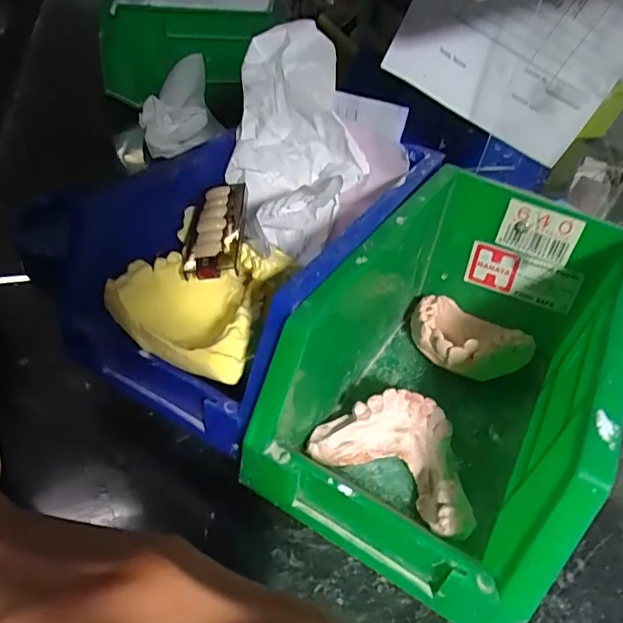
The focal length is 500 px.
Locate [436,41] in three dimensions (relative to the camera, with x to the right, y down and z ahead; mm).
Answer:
(62, -133, 249)

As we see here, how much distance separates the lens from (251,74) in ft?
0.83

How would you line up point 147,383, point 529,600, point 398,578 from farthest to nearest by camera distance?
1. point 147,383
2. point 398,578
3. point 529,600

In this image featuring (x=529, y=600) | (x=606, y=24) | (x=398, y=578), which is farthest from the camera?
(x=606, y=24)

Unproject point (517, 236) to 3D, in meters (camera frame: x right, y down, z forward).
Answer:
(0.104, -0.038, 0.254)

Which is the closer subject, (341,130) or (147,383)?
(147,383)

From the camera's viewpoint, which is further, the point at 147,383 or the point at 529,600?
the point at 147,383

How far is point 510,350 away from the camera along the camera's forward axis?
0.25 metres

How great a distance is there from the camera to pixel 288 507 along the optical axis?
0.589ft

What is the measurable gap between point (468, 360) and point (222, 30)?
392 millimetres

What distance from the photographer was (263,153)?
0.25 meters

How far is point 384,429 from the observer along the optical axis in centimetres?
22.1

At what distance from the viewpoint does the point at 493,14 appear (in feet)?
0.81

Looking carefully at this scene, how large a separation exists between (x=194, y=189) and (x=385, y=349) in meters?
0.13

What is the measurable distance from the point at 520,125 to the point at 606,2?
60 mm

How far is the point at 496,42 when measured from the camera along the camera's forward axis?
0.25 metres

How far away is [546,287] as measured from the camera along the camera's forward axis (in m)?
0.26

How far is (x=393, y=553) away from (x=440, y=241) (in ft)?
0.54

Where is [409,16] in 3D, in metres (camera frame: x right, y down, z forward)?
(0.048, -0.144, 0.247)

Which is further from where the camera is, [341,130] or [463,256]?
[463,256]

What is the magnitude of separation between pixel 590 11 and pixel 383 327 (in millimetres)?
173

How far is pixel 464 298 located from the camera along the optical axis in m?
0.29

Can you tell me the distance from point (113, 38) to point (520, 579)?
609 mm
